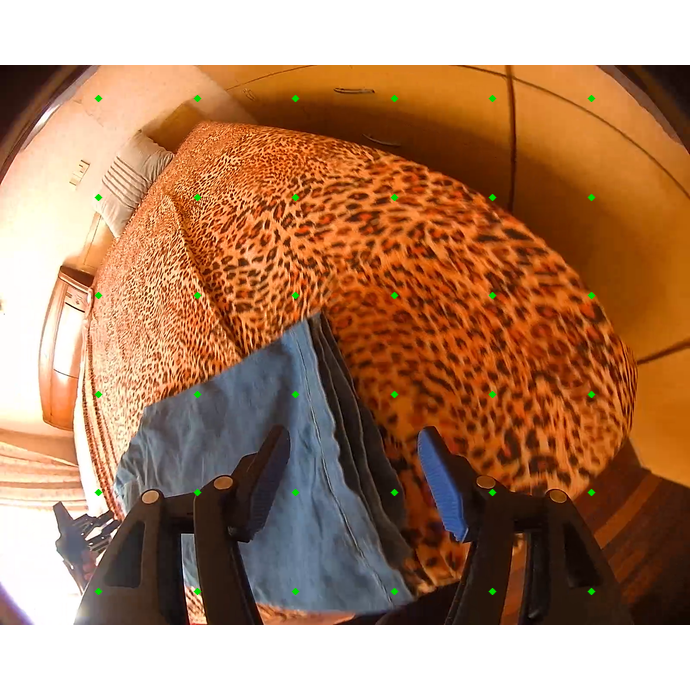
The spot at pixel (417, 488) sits 16.0 cm from the camera.
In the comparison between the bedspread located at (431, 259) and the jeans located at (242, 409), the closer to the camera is the bedspread.
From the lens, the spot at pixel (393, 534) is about 14.2 cm away.
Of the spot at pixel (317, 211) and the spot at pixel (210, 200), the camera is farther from the spot at pixel (210, 200).
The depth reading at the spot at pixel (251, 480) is 7.7 cm.
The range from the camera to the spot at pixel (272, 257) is 25.7 cm.
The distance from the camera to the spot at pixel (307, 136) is 29.2 cm.
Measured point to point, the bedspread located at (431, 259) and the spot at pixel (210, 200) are 40.7 cm apart.
